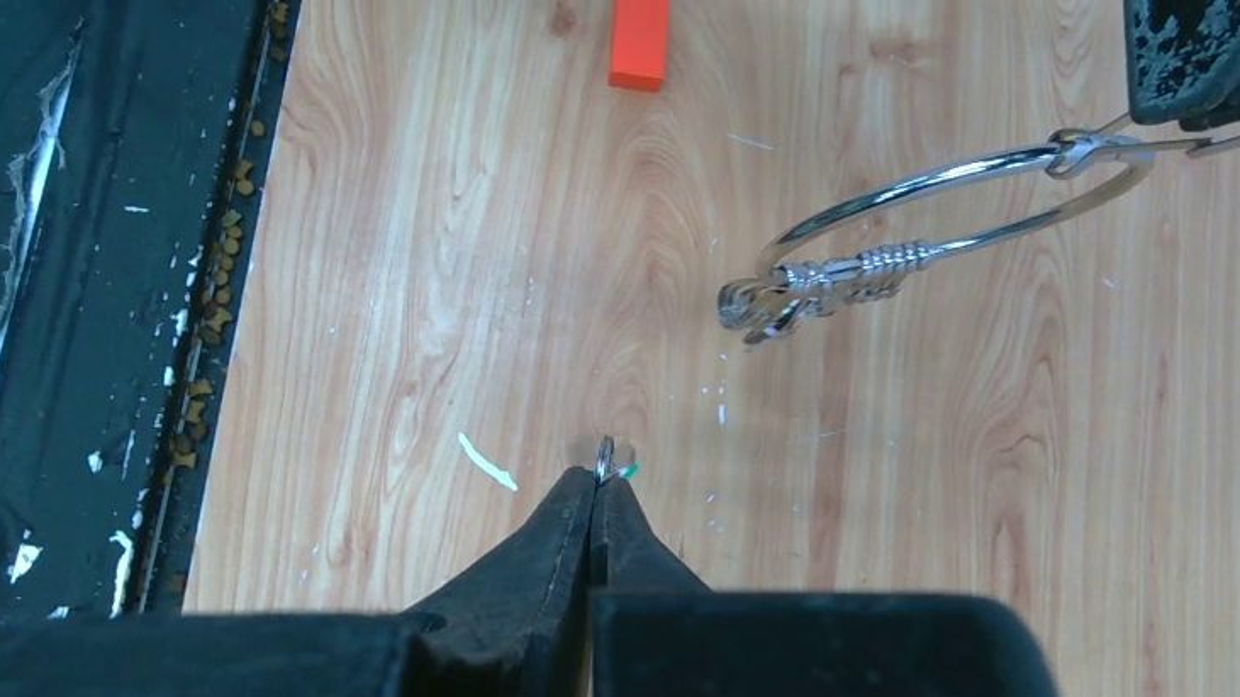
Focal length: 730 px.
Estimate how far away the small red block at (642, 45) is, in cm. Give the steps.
Physical size ≈ 2.6 cm
Edge pixels: (611, 43), (669, 47)
Size in pixels = √((669 − 611)² + (47 − 43)²) = 58 px
Distance from the camera = focal length × physical size / size in pixels = 730 × 2.6 / 58 = 32.7 cm
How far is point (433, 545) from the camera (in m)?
0.30
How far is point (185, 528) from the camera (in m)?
0.29
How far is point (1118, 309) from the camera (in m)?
0.37
